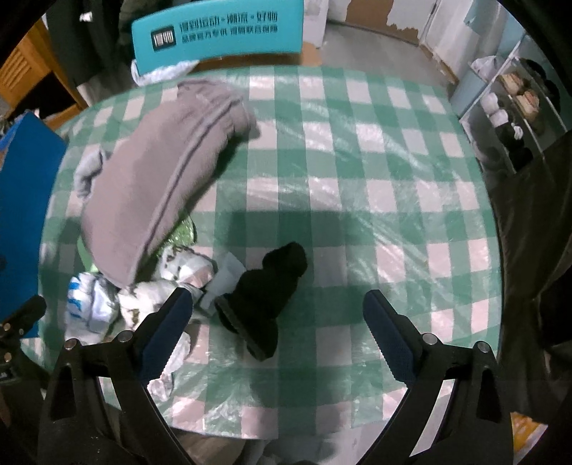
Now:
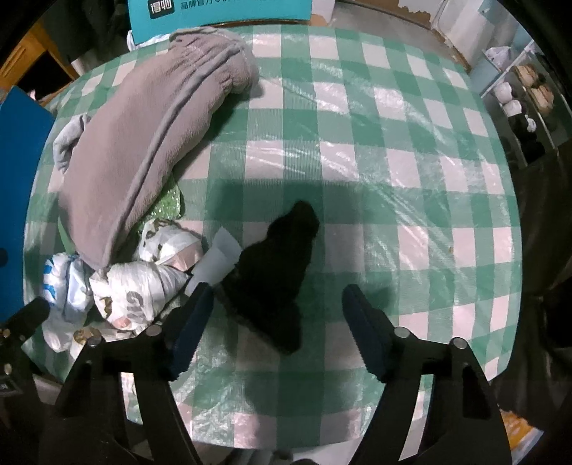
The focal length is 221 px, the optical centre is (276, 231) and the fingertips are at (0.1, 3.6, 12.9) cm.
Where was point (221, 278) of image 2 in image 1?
[227, 292]
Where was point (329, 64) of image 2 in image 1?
[316, 103]
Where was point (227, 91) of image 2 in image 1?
[230, 136]
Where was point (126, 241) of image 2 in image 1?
[146, 263]
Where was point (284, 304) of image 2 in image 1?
[280, 313]
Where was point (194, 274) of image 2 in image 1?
[208, 290]
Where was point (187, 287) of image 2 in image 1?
[201, 300]
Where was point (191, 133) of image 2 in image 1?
[201, 173]
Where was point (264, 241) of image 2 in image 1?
[263, 263]
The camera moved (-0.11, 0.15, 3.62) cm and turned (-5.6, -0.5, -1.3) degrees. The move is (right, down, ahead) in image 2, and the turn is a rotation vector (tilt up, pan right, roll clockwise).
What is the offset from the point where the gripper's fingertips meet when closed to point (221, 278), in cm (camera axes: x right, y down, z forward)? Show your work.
Same point in image 1: (227, 292)
Lens distortion: too large to triangulate
Depth by eye: about 14.1 cm
Right of the camera = (x - centre x) * depth / focal length = (221 - 276) * 14.1 / 221 = -3.5 cm
Down from the camera = (y - centre y) * depth / focal length = (278 - 231) * 14.1 / 221 = 3.0 cm
From the fingertips = (right, down, depth) - fingertips = (-3.5, 3.0, 14.1) - (0.1, 3.6, 12.9) = (-3.6, -0.6, 1.2) cm
Between the fingers? maybe
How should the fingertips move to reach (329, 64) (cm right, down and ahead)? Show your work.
Same point in image 1: (316, 103)
Lens distortion: too large to triangulate
Depth by eye: about 17.2 cm
Right of the camera: about 5.3 cm
Down from the camera: about -17.0 cm
From the fingertips = (right, down, depth) - fingertips = (5.3, -17.0, 17.2) - (0.1, 3.6, 12.9) = (5.2, -20.6, 4.3) cm
Between the fingers? no
